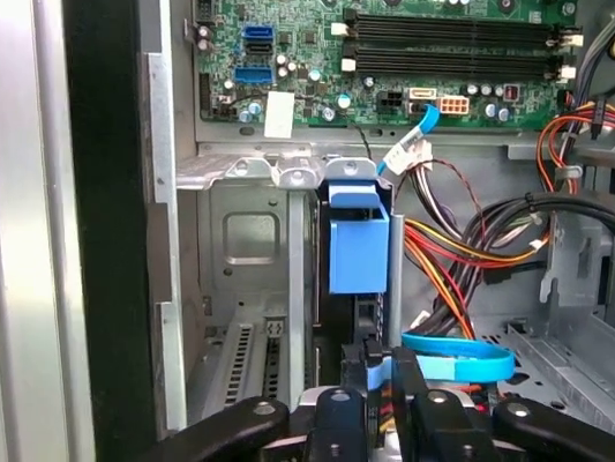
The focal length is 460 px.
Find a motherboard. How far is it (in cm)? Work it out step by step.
Position in the image: (368, 12)
Edge pixels: (194, 18), (574, 18)
Size in the image = 574 - 194 = 380 px
Actual size ≈ 24.5 cm
Depth = focal length · actual size / size in the image = 460 · 24.5 / 380 = 29.7 cm
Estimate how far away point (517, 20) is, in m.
0.298
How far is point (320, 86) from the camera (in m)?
0.285
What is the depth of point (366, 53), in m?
0.284
